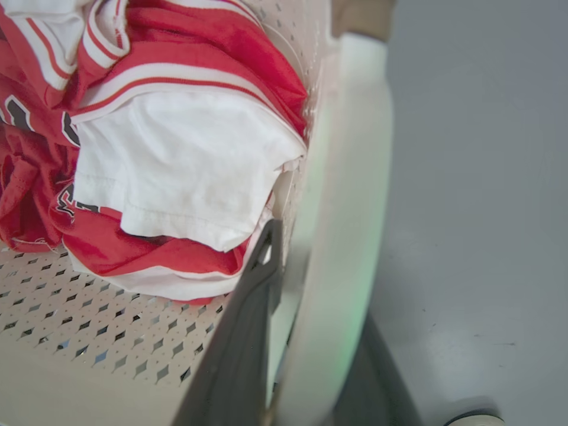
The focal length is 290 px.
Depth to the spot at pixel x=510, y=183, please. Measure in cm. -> The depth is 39.8 centimetres.
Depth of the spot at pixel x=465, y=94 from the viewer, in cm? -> Approximately 39.9 centimetres.
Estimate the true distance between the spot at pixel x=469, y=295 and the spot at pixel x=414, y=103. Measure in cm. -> Somewhere around 27.7 centimetres.
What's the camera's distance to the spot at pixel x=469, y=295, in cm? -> I'd say 37.7 centimetres.
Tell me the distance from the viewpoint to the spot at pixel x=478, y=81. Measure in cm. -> The depth is 39.1 centimetres.
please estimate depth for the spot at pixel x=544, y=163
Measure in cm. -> 39.7 centimetres or so.
